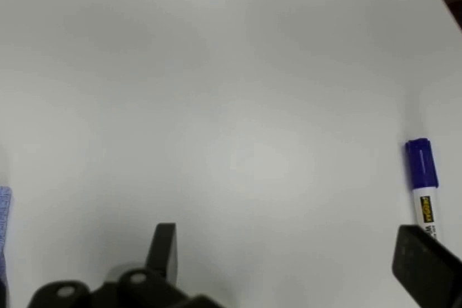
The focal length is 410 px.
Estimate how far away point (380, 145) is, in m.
0.320
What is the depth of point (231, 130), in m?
0.326
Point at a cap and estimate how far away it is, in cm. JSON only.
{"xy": [418, 148], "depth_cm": 30.9}
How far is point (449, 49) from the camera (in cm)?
32.9
